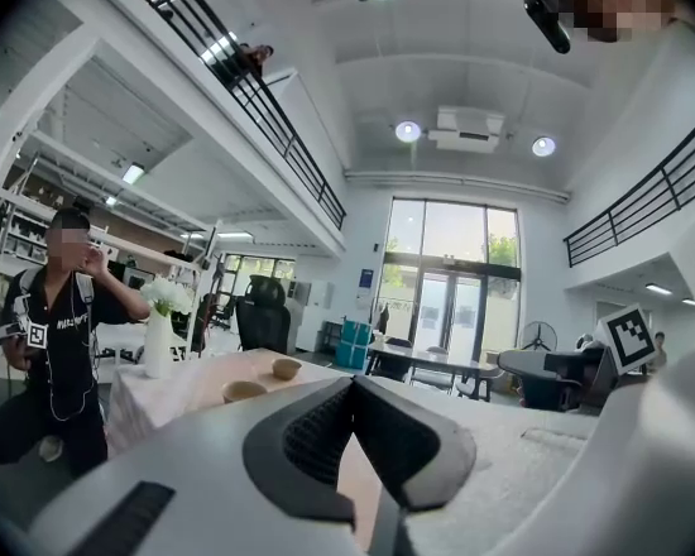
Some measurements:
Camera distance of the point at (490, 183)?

Depth: 3.855 m.

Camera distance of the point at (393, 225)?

Depth: 4.998 m.

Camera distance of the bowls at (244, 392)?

Depth: 0.431 m.

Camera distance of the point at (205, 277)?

Depth: 1.721 m.

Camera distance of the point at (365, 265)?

Depth: 4.664 m.

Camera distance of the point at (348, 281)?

Depth: 4.669 m.

